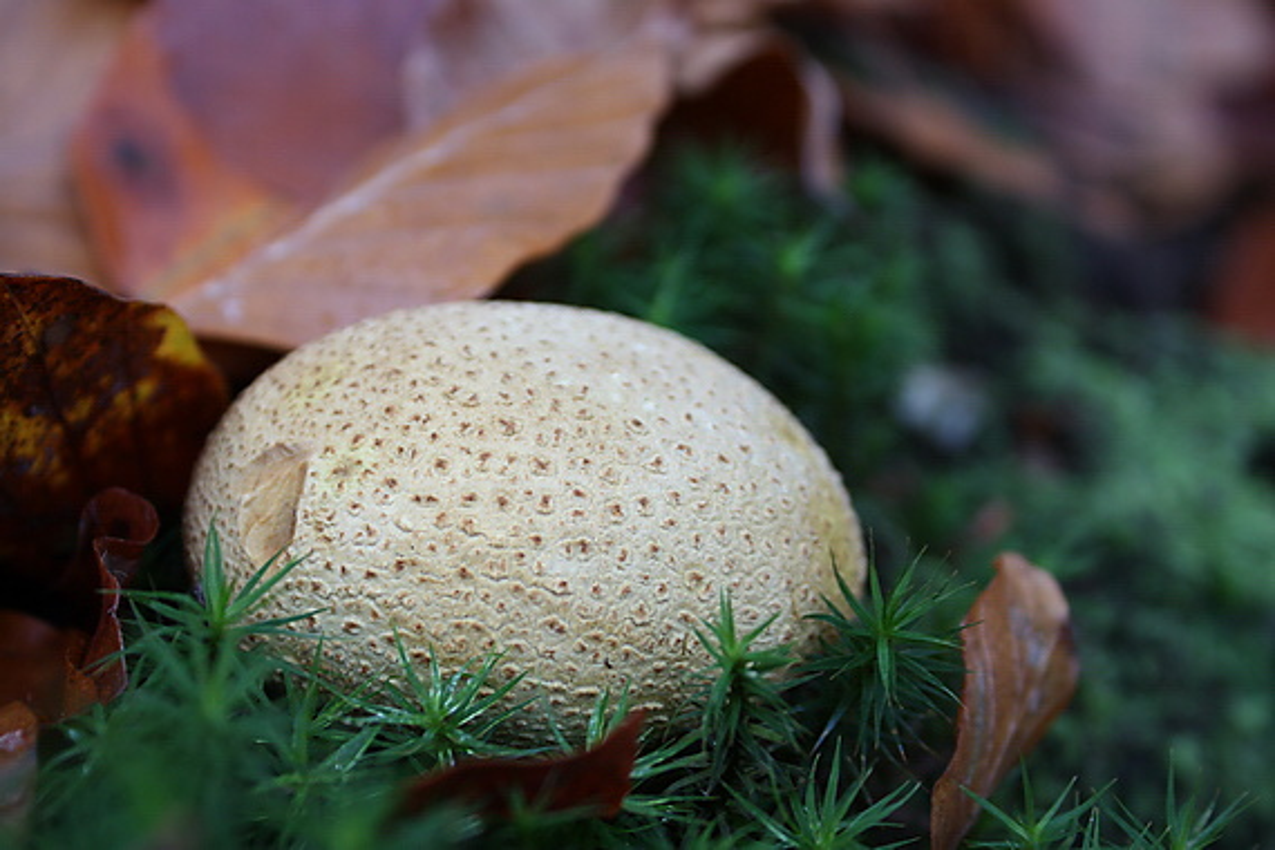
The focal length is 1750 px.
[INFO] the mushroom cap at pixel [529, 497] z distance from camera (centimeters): 14.6
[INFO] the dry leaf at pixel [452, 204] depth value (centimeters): 18.1
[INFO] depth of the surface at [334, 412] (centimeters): 15.2
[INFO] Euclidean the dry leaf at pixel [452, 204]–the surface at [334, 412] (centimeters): 3.7
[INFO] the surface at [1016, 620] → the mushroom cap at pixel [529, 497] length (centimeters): 4.6
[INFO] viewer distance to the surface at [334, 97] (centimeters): 20.7
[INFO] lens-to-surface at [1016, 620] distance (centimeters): 15.9
